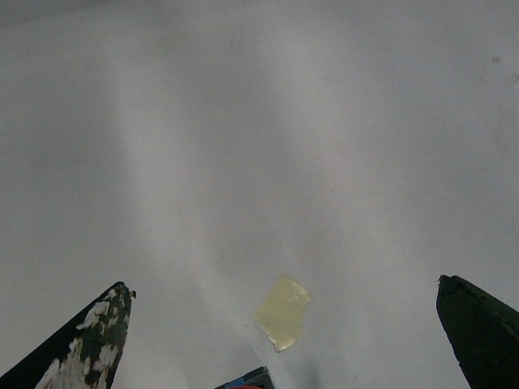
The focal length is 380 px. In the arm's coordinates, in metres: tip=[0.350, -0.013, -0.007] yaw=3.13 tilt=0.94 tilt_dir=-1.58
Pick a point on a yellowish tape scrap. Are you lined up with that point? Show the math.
Yellowish tape scrap: at (283, 312)
Going straight down, the gripper lands at: (276, 329)
Error right in the picture ≈ 0.004 m
Error up in the picture ≈ 0.008 m
Picture right, in the arm's axes = (cos(yaw), sin(yaw)) = (cos(3.13), sin(3.13)) = (-1.000, 0.012)
Picture up, in the arm's axes = (-sin(yaw), cos(yaw)) = (-0.012, -1.000)
Move = error right · picture right + error up · picture up = 0.004 · (-1.000, 0.012) + 0.008 · (-0.012, -1.000) = (-0.004, -0.008) m
Target = tip + move = (0.350, -0.013) + (-0.004, -0.008) = (0.346, -0.021) m
Distance to move = √((-0.004)² + (-0.008)²) = 0.009 m
Lined up (within 0.02 m)? 0.009 < 0.02, so yes
